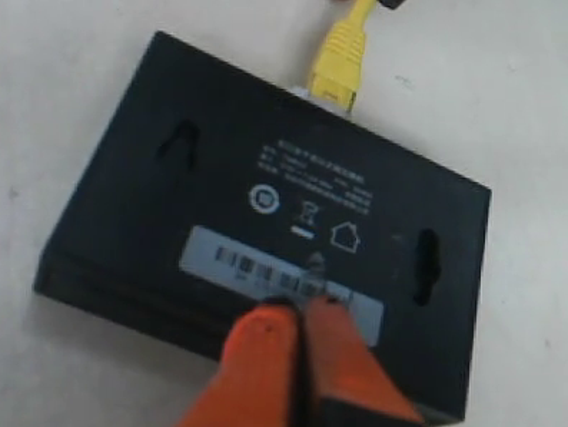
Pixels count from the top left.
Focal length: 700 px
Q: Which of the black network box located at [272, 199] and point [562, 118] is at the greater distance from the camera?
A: Point [562, 118].
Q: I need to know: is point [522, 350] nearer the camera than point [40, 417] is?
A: No.
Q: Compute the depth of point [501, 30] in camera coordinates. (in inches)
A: Roughly 8.3 inches.
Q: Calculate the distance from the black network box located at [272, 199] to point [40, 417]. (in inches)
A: Roughly 2.2 inches.
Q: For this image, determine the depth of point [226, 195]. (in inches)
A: Roughly 5.0 inches.
